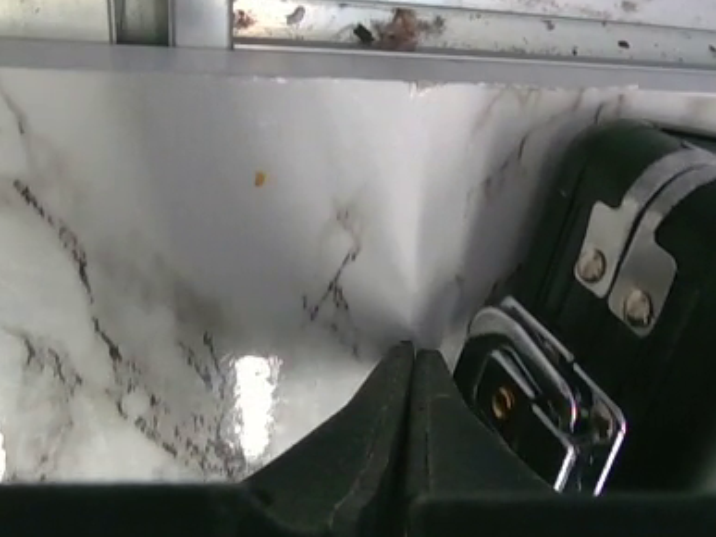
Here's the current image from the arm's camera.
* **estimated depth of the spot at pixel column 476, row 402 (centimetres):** 14
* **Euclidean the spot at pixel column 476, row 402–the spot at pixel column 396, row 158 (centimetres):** 5
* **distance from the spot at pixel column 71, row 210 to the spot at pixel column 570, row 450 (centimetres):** 9
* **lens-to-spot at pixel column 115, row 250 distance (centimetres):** 12
